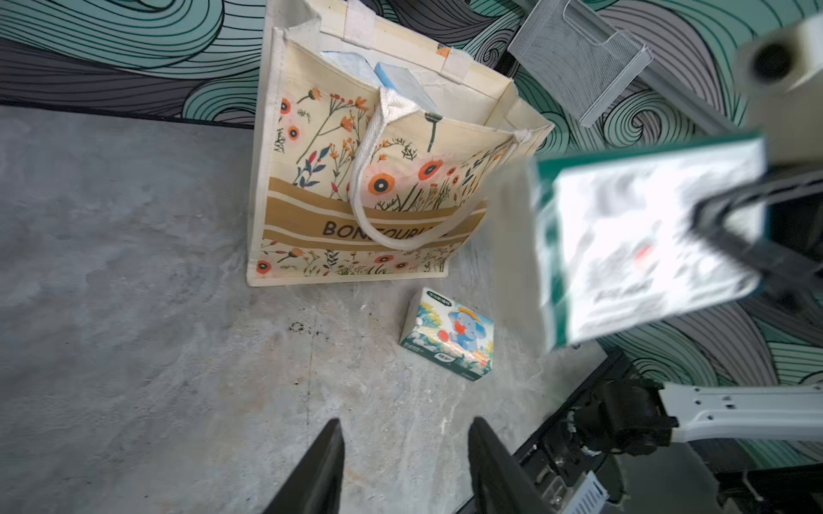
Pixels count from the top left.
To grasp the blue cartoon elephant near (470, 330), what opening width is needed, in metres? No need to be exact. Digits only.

0.06

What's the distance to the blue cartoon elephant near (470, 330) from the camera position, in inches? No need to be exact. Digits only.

18

